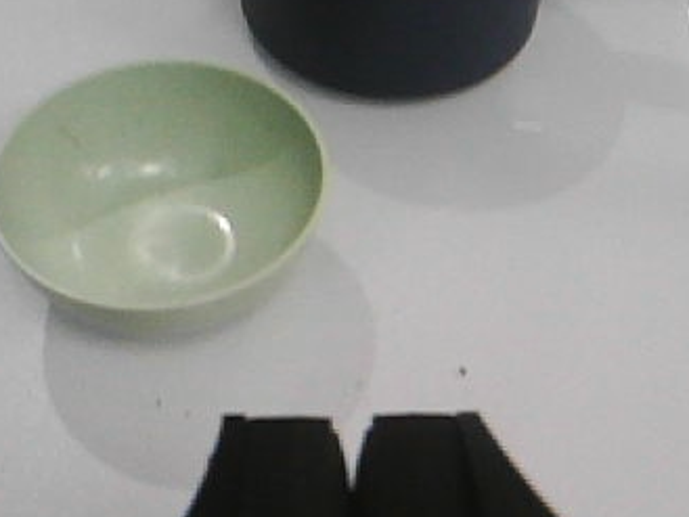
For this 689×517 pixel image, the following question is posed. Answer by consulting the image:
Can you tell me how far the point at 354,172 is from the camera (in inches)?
19.50

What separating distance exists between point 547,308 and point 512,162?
85 mm

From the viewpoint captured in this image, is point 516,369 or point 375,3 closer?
point 516,369

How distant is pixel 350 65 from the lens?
1.648 ft

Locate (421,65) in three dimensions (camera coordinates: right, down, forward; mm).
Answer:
(38, -94, 498)

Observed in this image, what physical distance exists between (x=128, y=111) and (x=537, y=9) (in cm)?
21.8

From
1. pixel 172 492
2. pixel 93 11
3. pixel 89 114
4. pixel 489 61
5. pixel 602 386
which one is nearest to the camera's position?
pixel 172 492

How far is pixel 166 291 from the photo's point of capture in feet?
1.471

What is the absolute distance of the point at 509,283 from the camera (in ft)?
1.509

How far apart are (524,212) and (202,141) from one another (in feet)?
0.508

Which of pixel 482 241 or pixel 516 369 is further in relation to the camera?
pixel 482 241

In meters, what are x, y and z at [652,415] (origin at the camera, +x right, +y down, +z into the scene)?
(0.125, 0.063, 0.424)

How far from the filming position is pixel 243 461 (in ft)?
0.344

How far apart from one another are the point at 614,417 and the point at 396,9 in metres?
0.201

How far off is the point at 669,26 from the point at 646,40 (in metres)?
0.019

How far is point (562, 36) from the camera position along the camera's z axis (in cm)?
55.9

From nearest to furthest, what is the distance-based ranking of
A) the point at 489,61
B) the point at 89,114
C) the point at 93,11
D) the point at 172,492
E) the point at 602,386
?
the point at 172,492
the point at 602,386
the point at 89,114
the point at 489,61
the point at 93,11

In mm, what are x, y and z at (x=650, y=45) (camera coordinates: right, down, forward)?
(165, -116, 557)

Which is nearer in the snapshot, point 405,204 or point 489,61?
point 405,204

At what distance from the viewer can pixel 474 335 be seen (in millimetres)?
442

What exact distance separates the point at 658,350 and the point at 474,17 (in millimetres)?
172

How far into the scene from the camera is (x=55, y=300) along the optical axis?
390mm

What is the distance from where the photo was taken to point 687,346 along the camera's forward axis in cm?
44.5
